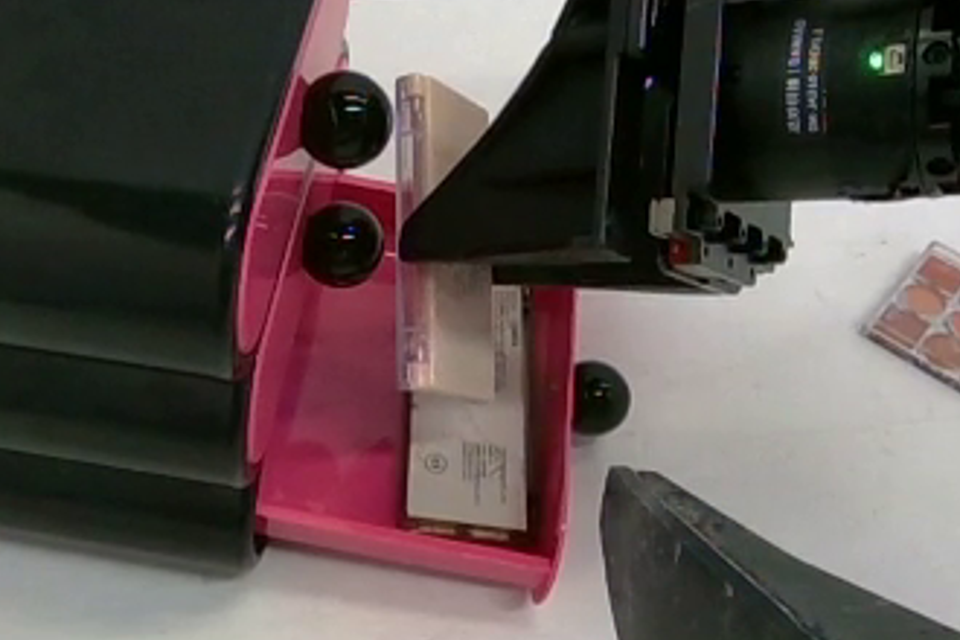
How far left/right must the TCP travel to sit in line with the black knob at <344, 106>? Right by 0.9 centimetres
